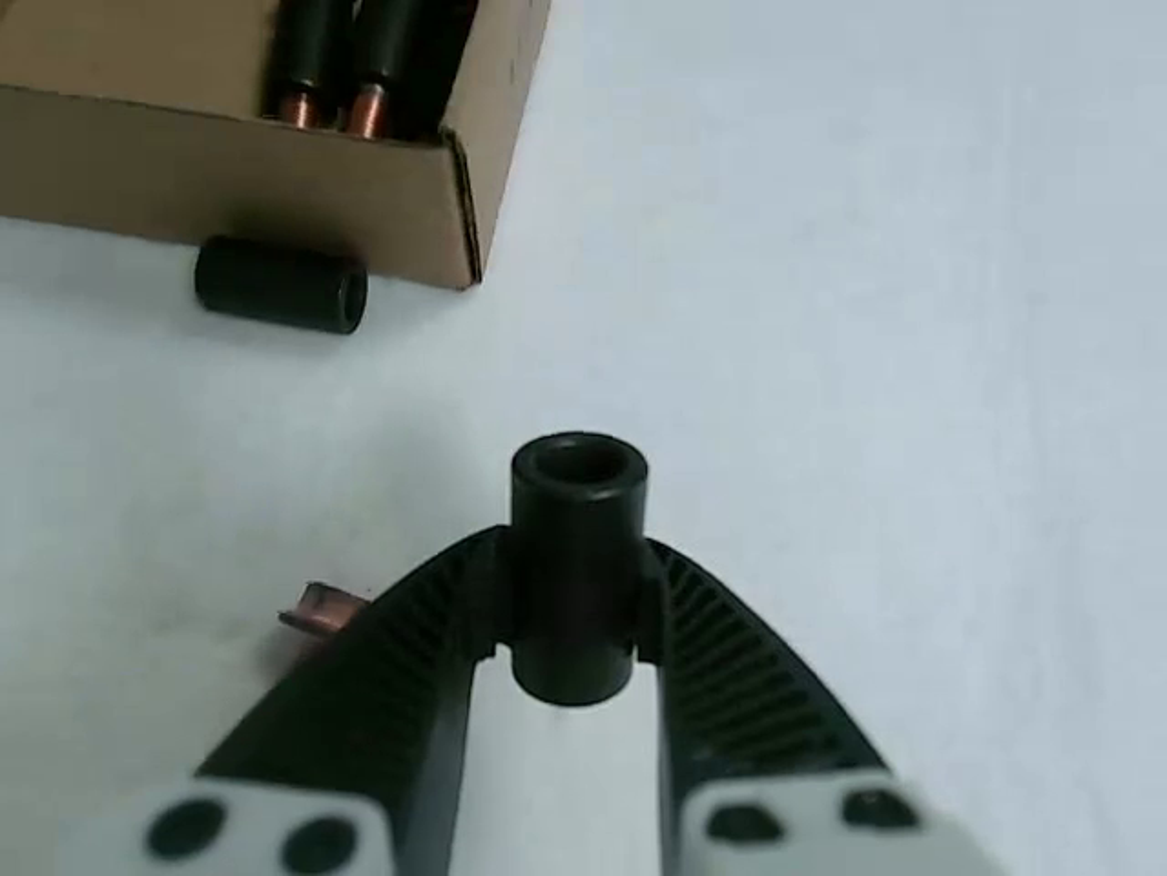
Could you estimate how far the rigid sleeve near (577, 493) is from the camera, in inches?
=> 4.5 in
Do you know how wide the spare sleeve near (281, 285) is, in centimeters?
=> 1.8 cm
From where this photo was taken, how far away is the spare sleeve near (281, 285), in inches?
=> 7.2 in
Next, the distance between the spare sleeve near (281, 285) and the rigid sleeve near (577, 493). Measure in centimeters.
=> 10.5 cm
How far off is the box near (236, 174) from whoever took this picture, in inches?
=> 6.8 in
